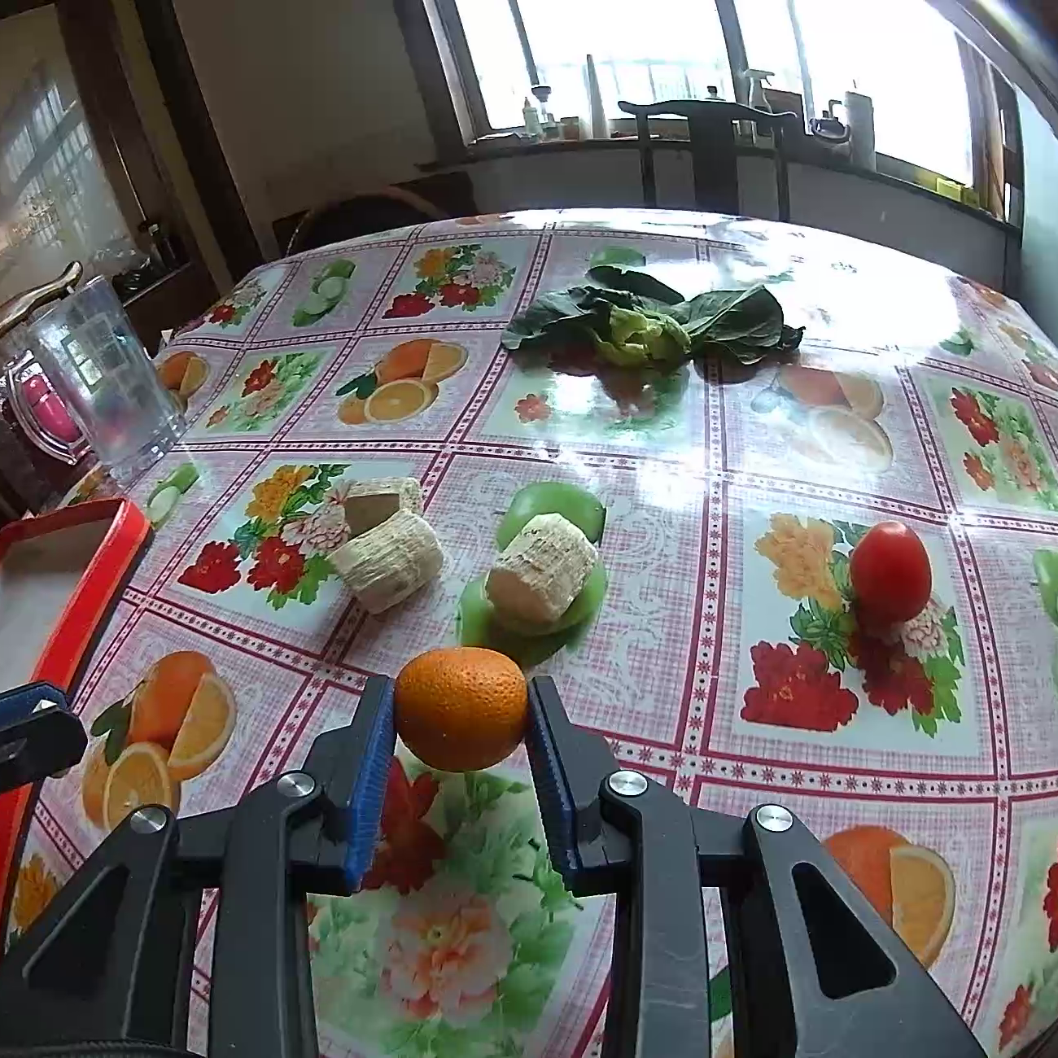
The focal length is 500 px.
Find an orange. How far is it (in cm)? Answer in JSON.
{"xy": [459, 699], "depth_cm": 10.9}
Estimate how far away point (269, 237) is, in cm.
145.4
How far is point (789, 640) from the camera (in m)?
0.14
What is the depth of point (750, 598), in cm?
15.0
